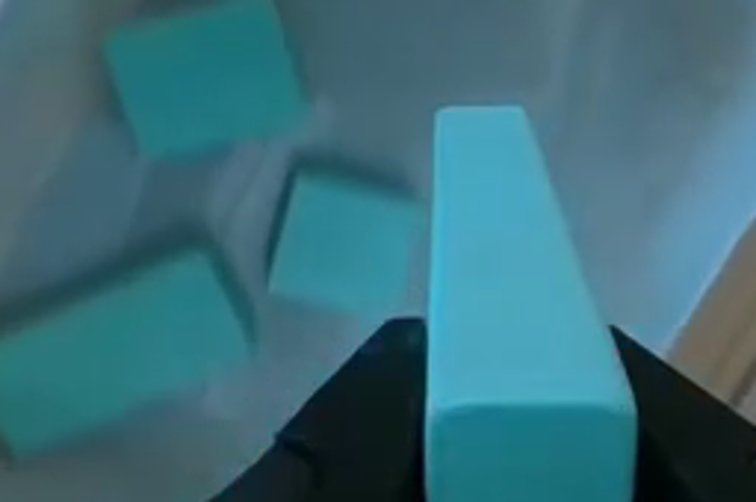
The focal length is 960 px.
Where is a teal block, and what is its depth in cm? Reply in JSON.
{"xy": [202, 63], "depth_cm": 20.4}
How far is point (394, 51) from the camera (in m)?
0.23
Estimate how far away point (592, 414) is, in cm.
7.1
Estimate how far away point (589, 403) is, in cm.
7.1
